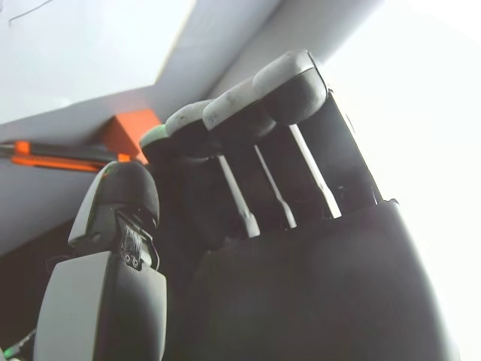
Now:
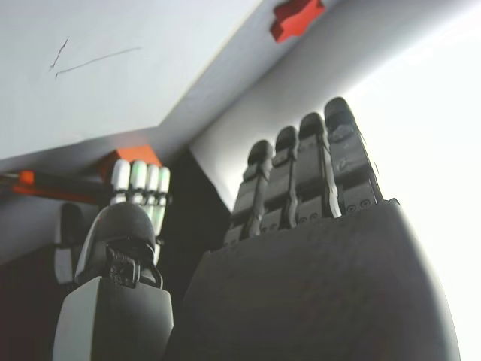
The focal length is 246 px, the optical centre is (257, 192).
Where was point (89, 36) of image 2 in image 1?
out of view
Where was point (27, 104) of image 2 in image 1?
out of view
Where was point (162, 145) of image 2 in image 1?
[165, 109]
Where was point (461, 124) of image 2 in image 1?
out of view
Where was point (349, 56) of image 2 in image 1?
out of view
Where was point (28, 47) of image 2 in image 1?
out of view
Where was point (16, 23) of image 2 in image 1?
out of view
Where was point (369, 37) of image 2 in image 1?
out of view
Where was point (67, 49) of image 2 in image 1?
out of view
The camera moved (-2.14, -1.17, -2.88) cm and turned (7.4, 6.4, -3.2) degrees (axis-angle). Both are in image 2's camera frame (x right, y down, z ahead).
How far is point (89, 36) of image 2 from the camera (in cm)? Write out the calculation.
Match in image 1: out of view, so can't triangulate
Depth: about 14.7 cm
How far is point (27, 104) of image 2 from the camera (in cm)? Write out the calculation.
Match in image 1: out of view, so can't triangulate
Depth: about 16.7 cm
